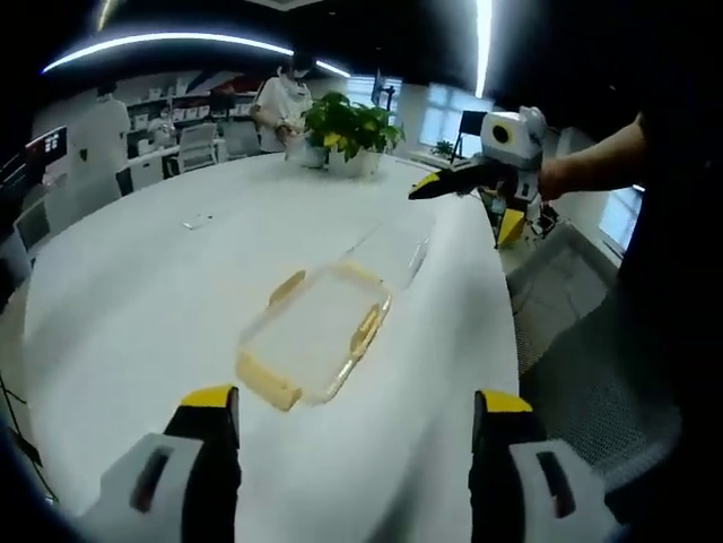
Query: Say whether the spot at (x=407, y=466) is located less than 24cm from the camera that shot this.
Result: yep
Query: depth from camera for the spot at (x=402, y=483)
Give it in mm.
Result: 130mm or so.
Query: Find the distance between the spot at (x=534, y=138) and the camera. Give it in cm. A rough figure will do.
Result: Roughly 19cm.
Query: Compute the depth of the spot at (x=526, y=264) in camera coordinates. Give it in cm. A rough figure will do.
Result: I'd estimate 39cm.
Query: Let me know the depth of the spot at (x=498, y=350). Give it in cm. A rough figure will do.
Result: Roughly 26cm.
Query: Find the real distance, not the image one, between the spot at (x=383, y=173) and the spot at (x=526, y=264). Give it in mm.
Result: 798mm
